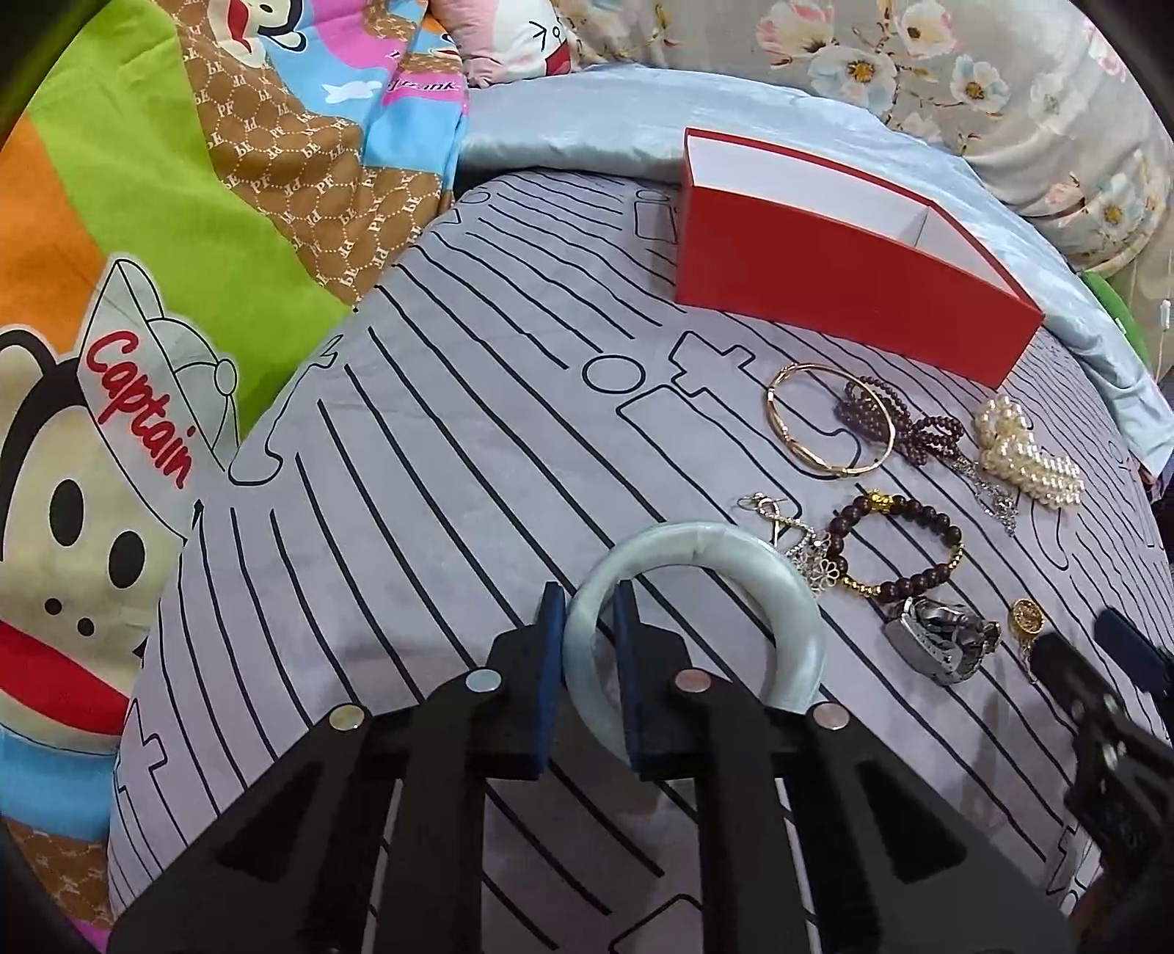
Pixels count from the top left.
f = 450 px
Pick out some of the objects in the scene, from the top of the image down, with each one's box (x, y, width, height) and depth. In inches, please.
red box: [676, 129, 367, 259], 6.8 in
dark bead necklace: [835, 376, 131, 91], 6.8 in
brown bead bracelet: [827, 491, 137, 112], 5.6 in
silver chain bracelet: [737, 492, 103, 104], 5.5 in

